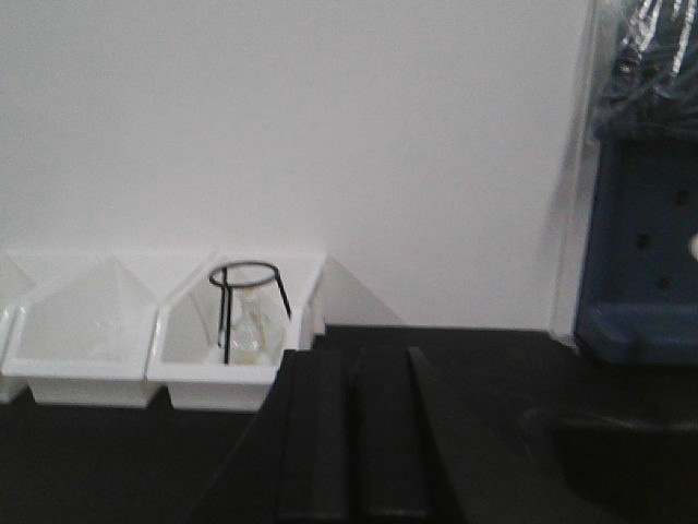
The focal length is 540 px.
Prompt: Compute the norm of the vector from the spot at (134, 247) to the spot at (558, 87). In centimetres, please.
Response: 60 cm.

Prompt: Determine whether the spot at (47, 392) or the spot at (413, 195) is closer to the camera.
Response: The spot at (47, 392).

Prompt: Find the distance between the spot at (314, 40) and the camera. In centimetres, please.
Response: 66 cm.

